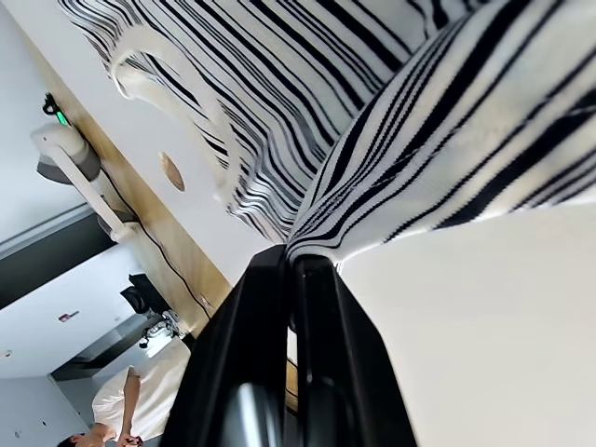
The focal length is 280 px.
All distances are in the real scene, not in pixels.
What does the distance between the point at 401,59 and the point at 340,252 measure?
58mm

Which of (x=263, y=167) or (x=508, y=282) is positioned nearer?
(x=508, y=282)

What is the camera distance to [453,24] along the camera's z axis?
2.71 inches

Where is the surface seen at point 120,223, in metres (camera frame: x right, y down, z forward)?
(-0.432, -0.040, 0.682)

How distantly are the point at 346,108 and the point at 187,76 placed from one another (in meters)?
0.108

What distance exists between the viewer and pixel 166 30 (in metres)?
0.158

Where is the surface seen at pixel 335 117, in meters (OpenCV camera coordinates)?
(0.014, -0.047, 0.108)

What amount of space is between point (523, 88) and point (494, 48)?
0.011 metres

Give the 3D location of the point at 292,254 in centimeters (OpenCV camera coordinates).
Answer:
(-0.2, 0.5, 9.0)

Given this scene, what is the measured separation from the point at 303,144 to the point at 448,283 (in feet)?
0.288

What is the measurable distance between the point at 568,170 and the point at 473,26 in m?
0.040

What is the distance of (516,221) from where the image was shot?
0.088 metres

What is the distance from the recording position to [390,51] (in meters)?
0.082

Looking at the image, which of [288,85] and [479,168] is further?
[288,85]

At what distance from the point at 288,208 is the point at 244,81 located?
0.215 feet

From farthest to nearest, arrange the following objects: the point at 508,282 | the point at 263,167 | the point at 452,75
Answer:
the point at 263,167 → the point at 508,282 → the point at 452,75

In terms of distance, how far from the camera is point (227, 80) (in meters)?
0.138

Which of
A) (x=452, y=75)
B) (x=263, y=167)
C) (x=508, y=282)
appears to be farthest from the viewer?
(x=263, y=167)

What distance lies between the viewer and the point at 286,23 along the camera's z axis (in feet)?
0.334

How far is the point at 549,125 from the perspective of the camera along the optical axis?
64 mm

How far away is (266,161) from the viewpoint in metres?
0.151

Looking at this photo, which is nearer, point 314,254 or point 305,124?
point 314,254

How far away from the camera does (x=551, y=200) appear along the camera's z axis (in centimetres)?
7.1
